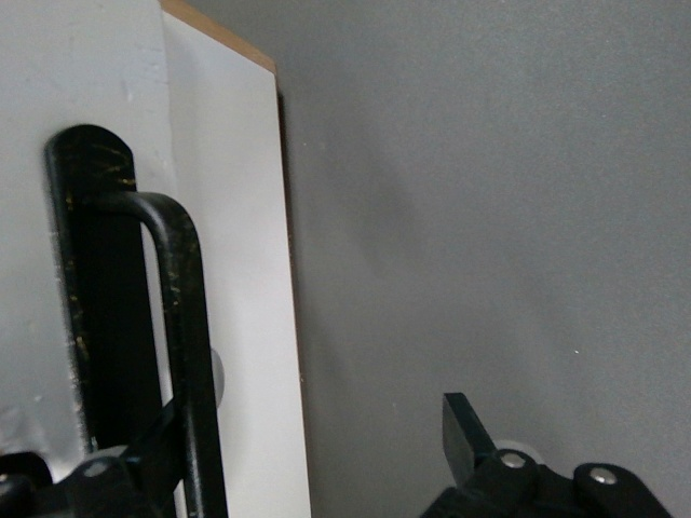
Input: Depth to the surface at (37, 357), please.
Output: 123 mm
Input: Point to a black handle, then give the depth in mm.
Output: (189, 324), 119 mm
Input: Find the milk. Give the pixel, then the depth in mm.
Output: I can't see the milk here.
